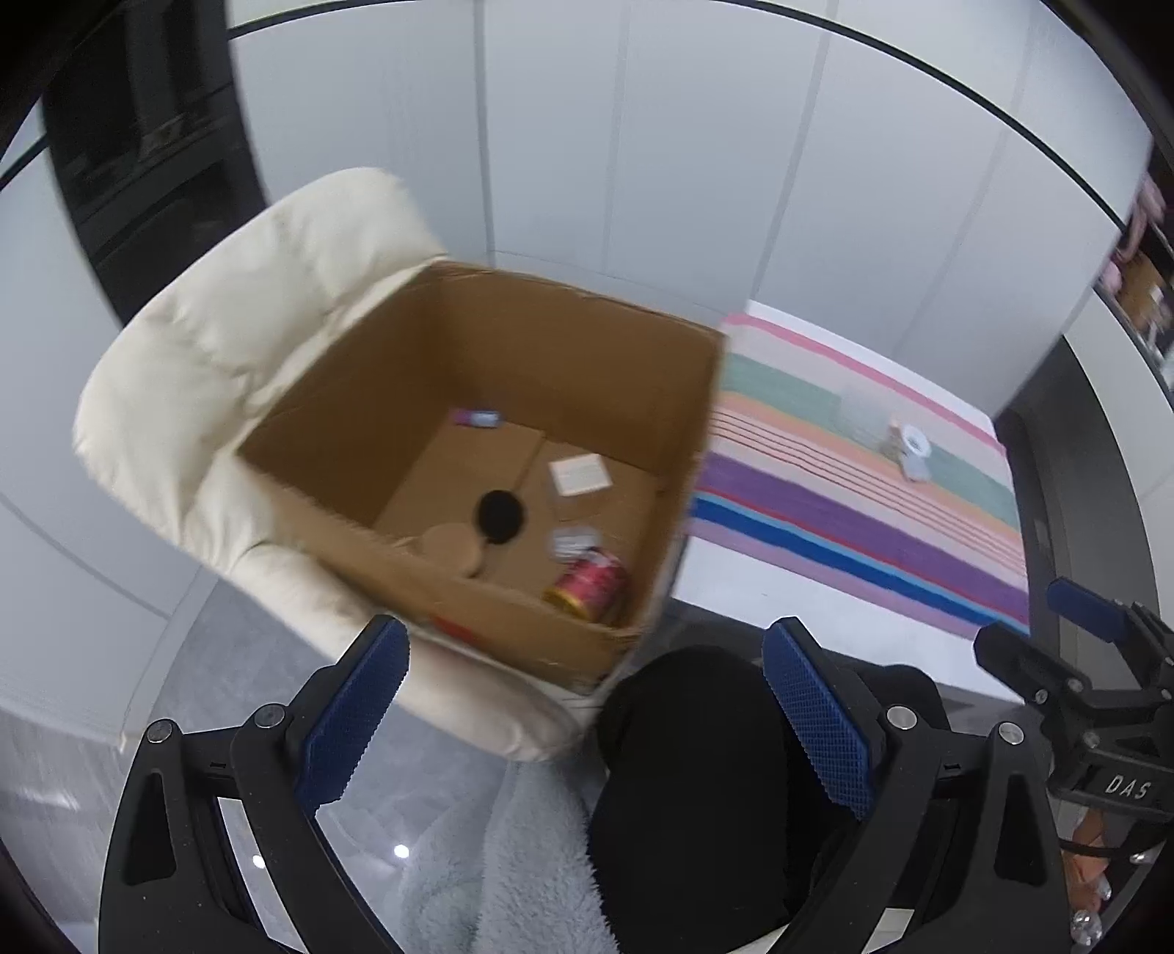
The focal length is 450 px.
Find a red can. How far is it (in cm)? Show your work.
Pixel: (588, 584)
Edge pixels: (567, 568), (614, 604)
Apparent size = sqrt((614 - 567)^2 + (604 - 568)^2) = 59 px
True size: about 5.5 cm
Depth = focal length * true size / apparent size = 450 * 5.5 / 59 = 41.9 cm
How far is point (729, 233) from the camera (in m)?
1.04
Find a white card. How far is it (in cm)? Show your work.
Pixel: (580, 474)
Edge pixels: (553, 481), (606, 468)
Apparent size = sqrt((606 - 553)^2 + (481 - 468)^2) = 55 px
True size: about 5.6 cm
Depth = focal length * true size / apparent size = 450 * 5.6 / 55 = 45.8 cm
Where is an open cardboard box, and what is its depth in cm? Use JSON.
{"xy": [353, 412], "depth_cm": 37.1}
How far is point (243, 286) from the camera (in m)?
0.34
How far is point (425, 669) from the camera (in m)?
0.29
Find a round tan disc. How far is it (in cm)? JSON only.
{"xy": [448, 547], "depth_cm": 43.7}
